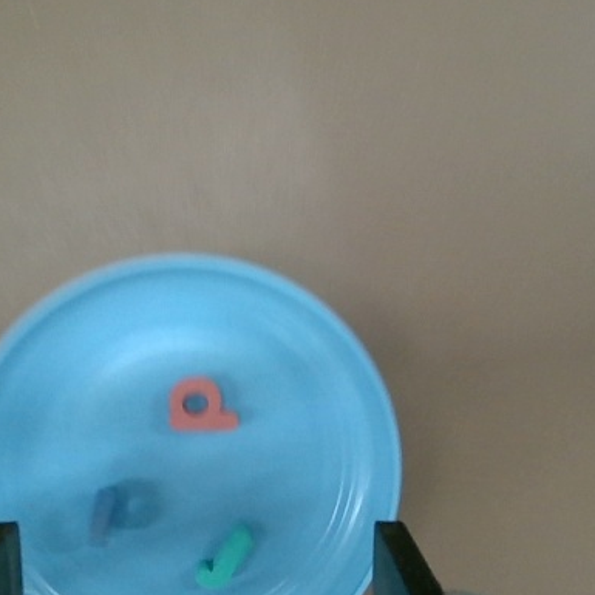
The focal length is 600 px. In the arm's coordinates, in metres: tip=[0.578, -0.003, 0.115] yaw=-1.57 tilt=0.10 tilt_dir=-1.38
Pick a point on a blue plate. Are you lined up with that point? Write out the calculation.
Blue plate: at (45, 393)
Going straight down, the gripper lands at: (190, 422)
Gap right in the image ≈ -0.066 m
Gap up in the image ≈ 0.017 m
Image right, in the arm's axes = (cos(yaw), sin(yaw)) = (cos(-1.57), sin(-1.57)) = (0.001, -1.000)
Image up, in the arm's axes = (-sin(yaw), cos(yaw)) = (1.000, 0.001)
Move = gap right × image right + gap up × image up = -0.066 × (0.001, -1.000) + 0.017 × (1.000, 0.001) = (0.017, 0.066) m
Goal = tip + move = (0.578, -0.003) + (0.017, 0.066) = (0.595, 0.063) m
Distance to move = √(0.017² + 0.066²) = 0.068 m
Lined up (within 0.02 m)? 0.068 ≥ 0.02, so no
